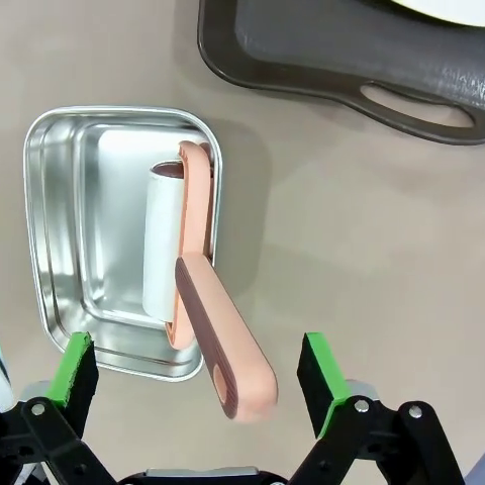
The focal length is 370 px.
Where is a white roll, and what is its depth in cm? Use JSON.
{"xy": [166, 189], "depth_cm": 21.2}
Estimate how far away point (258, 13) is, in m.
0.20
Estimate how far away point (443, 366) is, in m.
0.27
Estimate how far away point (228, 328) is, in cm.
14.4
